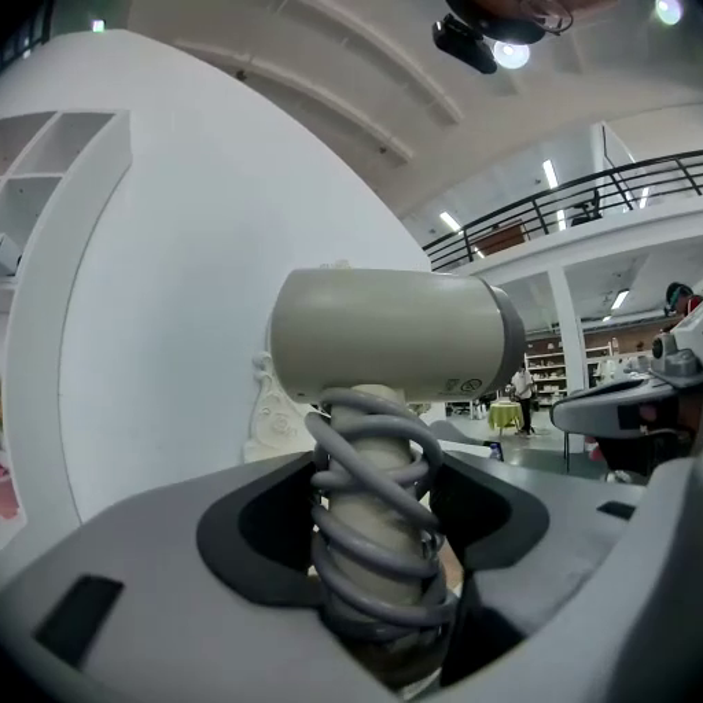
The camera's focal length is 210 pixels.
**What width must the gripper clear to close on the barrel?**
around 6.2 centimeters

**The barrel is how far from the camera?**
around 9.6 centimeters

